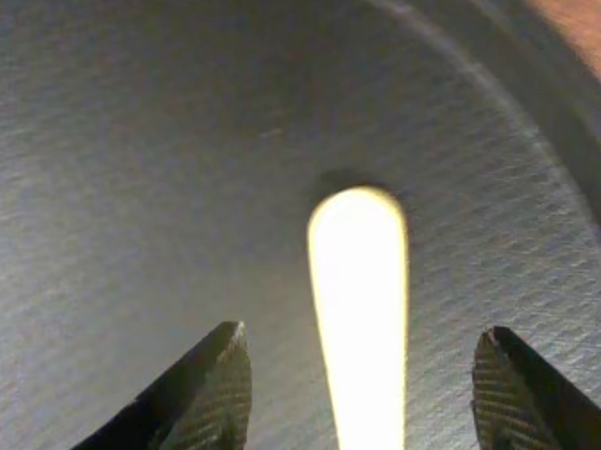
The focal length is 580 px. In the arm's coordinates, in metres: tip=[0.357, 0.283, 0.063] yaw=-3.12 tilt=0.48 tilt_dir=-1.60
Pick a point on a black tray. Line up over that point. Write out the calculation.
Black tray: at (142, 36)
Where the gripper would land: (356, 278)
Offset right in the picture ≈ -0.061 m
Offset up in the picture ≈ 0.067 m
Picture right, in the arm's axes = (cos(yaw), sin(yaw)) = (cos(-3.12), sin(-3.12)) = (-1.000, -0.022)
Picture up, in the arm's axes = (-sin(yaw), cos(yaw)) = (0.022, -1.000)
Move = offset right × picture right + offset up × picture up = -0.061 × (-1.000, -0.022) + 0.067 × (0.022, -1.000) = (0.062, -0.066) m
New position = tip + move = (0.357, 0.283) + (0.062, -0.066) = (0.419, 0.217) m
Distance to move = √(0.062² + (-0.066)²) = 0.091 m
Lined up before the move (within 0.02 m)? 0.091 ≥ 0.02, so no
